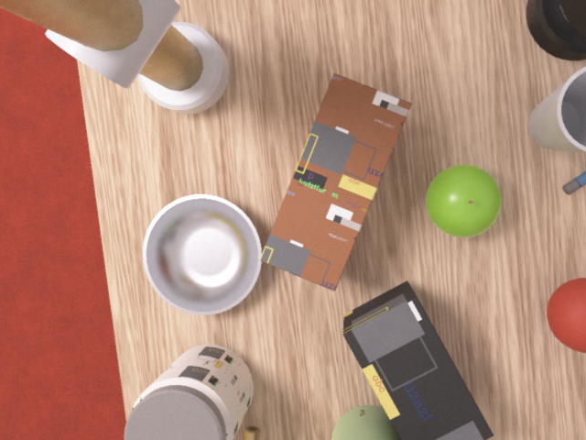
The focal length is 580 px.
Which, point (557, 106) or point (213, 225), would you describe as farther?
point (213, 225)

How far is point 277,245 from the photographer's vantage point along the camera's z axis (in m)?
0.46

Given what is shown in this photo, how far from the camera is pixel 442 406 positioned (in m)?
0.46

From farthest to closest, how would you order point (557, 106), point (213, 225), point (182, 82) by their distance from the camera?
point (213, 225) > point (182, 82) > point (557, 106)

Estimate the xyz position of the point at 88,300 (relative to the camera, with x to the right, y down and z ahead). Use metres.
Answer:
(-0.479, 0.187, 1.369)

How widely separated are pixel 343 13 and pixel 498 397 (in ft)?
1.24

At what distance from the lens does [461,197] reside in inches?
18.44

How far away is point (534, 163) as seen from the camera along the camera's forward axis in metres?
0.52

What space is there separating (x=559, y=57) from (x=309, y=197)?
0.26 metres

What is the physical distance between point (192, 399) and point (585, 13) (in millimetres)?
403

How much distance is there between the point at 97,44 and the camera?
0.33 metres

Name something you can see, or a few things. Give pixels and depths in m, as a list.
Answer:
- bowl (201, 255): 0.547 m
- box (412, 369): 0.460 m

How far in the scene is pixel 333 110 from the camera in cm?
44.9

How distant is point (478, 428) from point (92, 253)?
1.10 m

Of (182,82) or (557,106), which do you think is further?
(182,82)

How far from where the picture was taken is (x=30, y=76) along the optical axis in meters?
1.35

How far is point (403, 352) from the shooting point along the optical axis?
0.46 meters

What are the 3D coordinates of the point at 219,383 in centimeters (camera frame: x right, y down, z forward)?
(-5.9, 13.1, 46.8)
